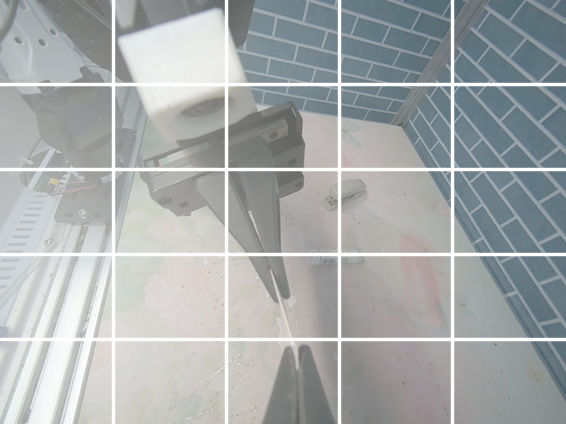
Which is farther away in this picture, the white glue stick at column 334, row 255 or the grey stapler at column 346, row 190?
The grey stapler
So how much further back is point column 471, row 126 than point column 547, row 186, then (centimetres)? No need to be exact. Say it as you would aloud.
Fifteen centimetres
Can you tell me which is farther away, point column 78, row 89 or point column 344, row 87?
Point column 344, row 87
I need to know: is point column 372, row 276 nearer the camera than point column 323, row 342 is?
No
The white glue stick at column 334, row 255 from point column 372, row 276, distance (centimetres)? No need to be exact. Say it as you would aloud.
Nine centimetres
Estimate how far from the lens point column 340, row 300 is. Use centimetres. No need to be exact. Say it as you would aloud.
Thirty-nine centimetres
